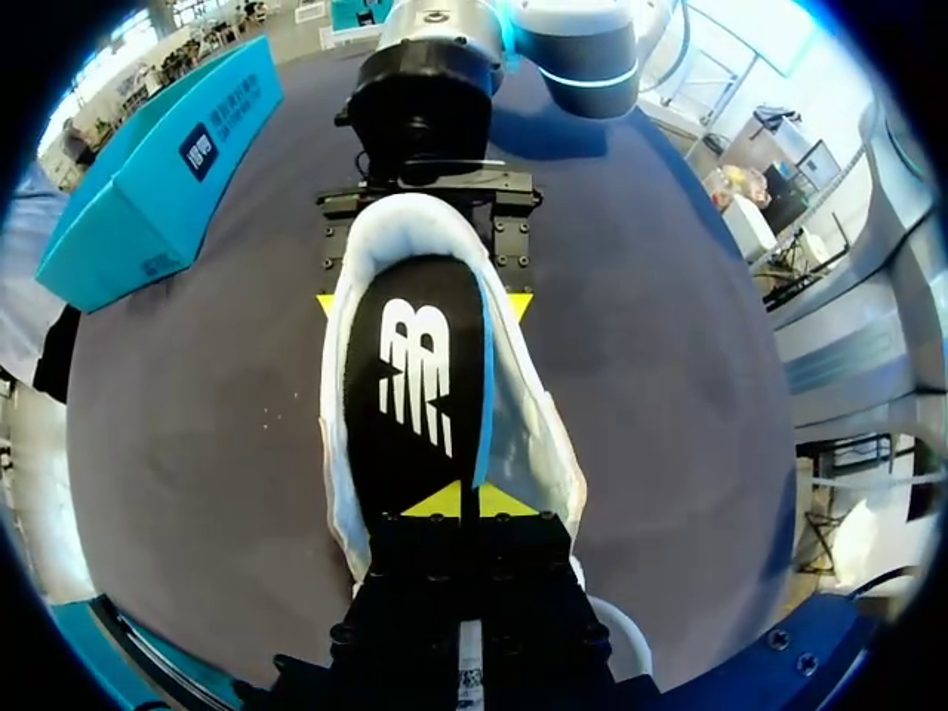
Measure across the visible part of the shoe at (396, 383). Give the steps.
Real size ≈ 7.6 cm
Edges: (322, 399), (530, 357)
Size in the image = sqrt((530 - 322)^2 + (399 - 357)^2) = 212 px
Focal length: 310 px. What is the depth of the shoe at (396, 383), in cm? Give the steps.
Distance from the camera = focal length * real size / size in the image = 310 * 7.6 / 212 = 11.1 cm
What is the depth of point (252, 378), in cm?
18.9
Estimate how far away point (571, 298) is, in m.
0.228
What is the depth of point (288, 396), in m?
0.189
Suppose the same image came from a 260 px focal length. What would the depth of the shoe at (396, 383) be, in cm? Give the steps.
Distance from the camera = focal length * real size / size in the image = 260 * 7.6 / 212 = 9.3 cm
